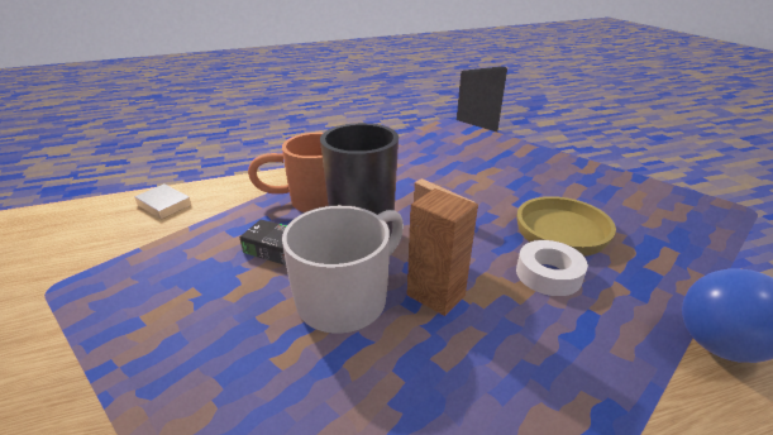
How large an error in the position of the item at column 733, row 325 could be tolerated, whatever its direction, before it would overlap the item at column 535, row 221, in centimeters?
About 8.9 cm.
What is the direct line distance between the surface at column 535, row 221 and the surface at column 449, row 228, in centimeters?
About 20.1 cm.
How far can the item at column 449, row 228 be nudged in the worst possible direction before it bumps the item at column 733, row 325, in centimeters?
About 16.0 cm.
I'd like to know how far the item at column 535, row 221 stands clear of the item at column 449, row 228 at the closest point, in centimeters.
About 10.7 cm.
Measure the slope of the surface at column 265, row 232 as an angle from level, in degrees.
About 0 degrees.
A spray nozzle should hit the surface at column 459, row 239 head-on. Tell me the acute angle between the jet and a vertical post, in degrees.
About 90 degrees.
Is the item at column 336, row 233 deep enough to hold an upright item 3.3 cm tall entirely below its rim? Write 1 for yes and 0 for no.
1
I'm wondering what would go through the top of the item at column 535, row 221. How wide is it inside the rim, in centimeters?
About 8.7 cm.
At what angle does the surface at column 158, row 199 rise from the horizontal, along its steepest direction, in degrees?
About 0 degrees.
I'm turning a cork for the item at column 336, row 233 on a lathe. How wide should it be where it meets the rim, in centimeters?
About 7.8 cm.
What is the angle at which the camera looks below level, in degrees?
About 33 degrees.
